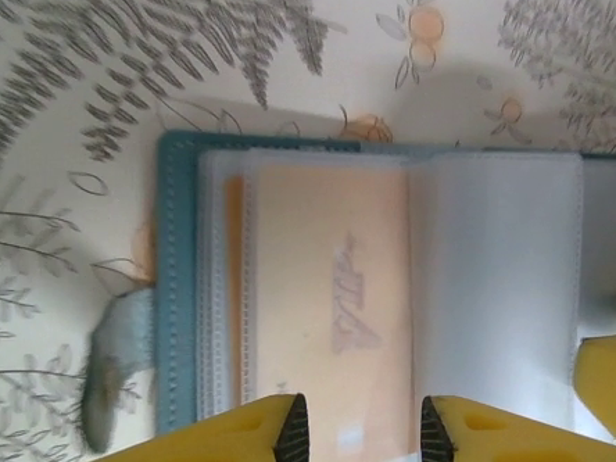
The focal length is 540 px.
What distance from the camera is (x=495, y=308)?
159 millimetres

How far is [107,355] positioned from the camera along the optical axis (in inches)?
5.70

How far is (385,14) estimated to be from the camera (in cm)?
16.4

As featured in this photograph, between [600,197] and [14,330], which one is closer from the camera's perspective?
[14,330]

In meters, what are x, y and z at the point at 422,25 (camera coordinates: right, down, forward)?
(0.037, -0.066, 0.169)

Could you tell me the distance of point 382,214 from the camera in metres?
0.155

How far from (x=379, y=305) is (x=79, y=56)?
0.335 ft

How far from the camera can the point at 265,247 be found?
14.0 centimetres

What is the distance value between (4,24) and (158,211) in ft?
0.184

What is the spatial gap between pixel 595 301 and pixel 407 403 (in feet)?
0.227

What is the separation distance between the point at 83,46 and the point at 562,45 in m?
0.158

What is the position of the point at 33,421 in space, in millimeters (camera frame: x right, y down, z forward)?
(-68, 47, 140)

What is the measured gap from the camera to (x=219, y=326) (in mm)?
148

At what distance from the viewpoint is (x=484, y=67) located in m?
0.178

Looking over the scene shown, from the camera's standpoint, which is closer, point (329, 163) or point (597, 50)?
point (329, 163)

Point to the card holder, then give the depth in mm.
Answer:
(326, 290), 147 mm

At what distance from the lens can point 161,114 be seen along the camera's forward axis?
14.5 cm
